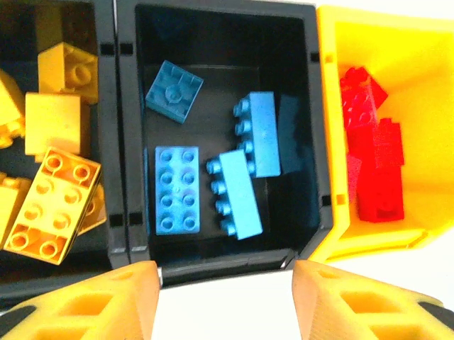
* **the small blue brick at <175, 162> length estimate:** 0.063 m
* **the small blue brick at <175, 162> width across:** 0.031 m
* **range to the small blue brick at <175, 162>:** 0.204 m
